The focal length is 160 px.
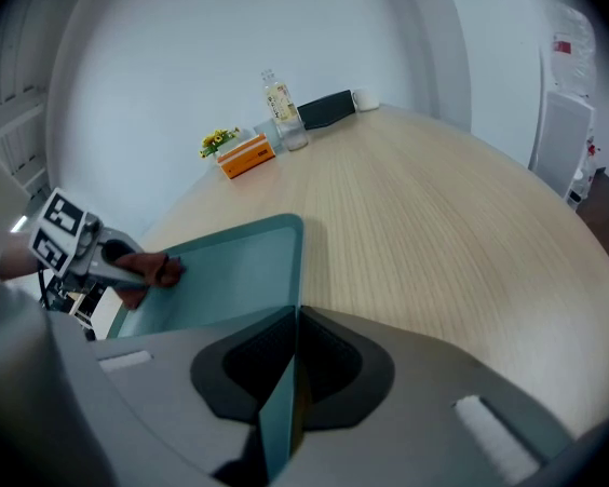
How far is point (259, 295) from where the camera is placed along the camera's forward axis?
142mm

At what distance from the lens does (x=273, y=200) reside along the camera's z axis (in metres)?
0.250

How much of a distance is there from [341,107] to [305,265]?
66.4 cm

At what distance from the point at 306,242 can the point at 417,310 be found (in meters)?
0.110

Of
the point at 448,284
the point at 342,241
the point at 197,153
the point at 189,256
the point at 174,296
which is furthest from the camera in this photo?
the point at 197,153

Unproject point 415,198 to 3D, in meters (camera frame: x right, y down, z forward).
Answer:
(0.114, -0.045, 0.145)

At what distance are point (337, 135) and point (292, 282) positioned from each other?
41.2cm

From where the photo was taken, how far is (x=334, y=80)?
52.7cm

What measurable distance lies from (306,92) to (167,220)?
2.649 feet

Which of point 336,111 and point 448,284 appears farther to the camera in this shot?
point 336,111

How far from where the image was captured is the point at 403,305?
9.4cm

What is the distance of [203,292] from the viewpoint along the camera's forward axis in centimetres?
16.0

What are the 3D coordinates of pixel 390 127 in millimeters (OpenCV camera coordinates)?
(202, -264, 299)

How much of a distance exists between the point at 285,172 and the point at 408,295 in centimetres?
30.5

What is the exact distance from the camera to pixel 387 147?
0.238 m

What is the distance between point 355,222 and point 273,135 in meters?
0.518

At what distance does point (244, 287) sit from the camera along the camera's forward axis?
5.89 inches

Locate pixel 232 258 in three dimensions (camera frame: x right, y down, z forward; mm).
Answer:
(-82, 18, 178)

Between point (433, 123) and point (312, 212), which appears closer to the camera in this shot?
point (312, 212)

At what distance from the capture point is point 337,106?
0.488m

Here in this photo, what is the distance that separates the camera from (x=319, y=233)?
0.164 m

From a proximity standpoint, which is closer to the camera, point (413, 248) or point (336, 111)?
point (413, 248)

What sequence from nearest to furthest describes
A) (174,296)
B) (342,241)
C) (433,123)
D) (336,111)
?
(342,241) < (174,296) < (433,123) < (336,111)
